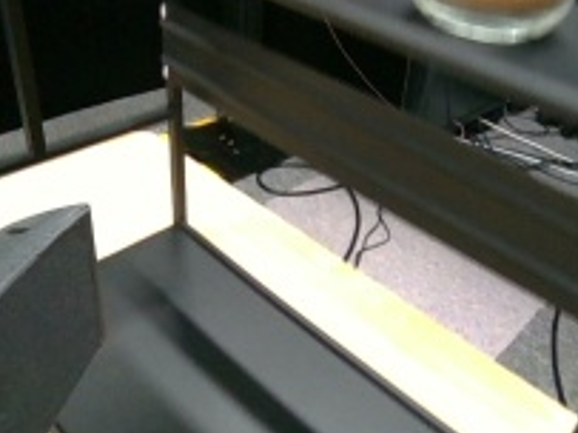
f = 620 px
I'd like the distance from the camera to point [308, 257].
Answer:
1.8 ft.
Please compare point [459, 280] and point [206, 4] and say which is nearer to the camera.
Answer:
Point [459, 280].
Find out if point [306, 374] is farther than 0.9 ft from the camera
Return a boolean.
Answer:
True
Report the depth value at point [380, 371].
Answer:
1.5 ft.
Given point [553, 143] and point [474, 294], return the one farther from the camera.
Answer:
Point [553, 143].
